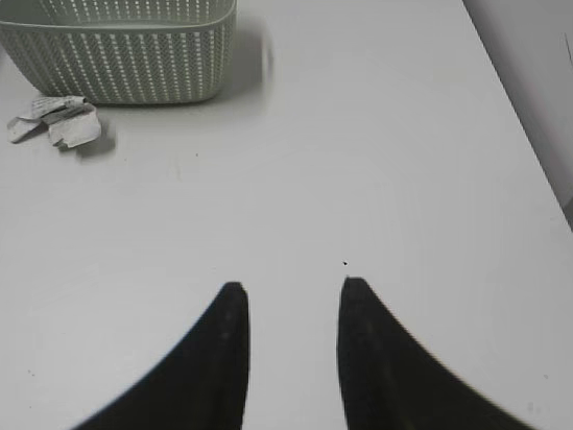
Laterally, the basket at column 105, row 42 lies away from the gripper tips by 14.7 centimetres to the left.
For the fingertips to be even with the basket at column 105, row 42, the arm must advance 34.1 centimetres.
